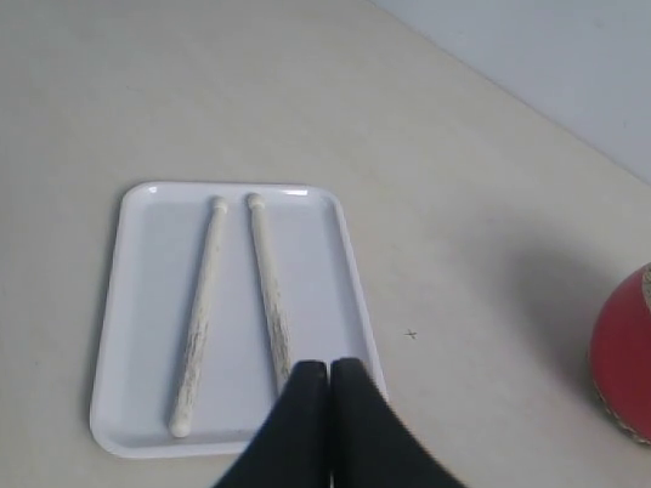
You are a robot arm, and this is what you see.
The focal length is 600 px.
Range to the tray @ 152,251?
49.0 centimetres
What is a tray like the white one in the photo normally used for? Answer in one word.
Carrying
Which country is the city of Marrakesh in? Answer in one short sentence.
Marrakesh is in Morocco.
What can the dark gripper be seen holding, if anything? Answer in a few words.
Nothing that can be seen
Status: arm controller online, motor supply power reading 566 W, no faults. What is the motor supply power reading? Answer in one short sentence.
The motor supply power reading is 566 W.
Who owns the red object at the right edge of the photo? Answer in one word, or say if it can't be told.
Unknown
